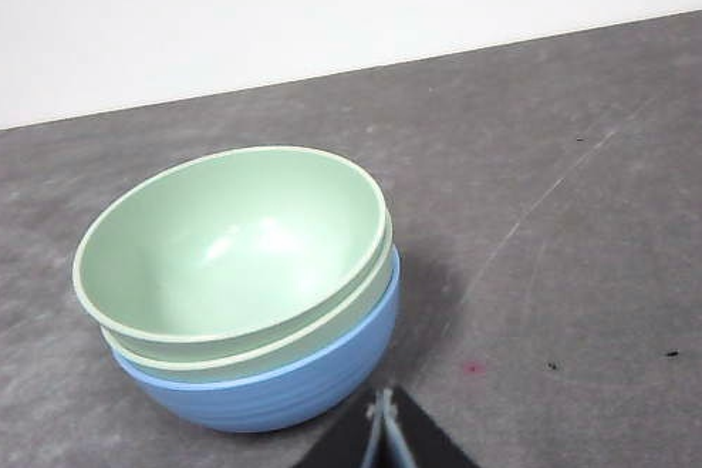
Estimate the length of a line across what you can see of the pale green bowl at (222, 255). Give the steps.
True size ≈ 13.0 cm
Edges: (81, 302), (383, 201)
Size in the image = √((383 − 81)² + (302 − 201)²) = 318 px
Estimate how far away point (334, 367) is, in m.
0.263
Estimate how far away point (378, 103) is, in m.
0.641
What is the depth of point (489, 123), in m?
0.548
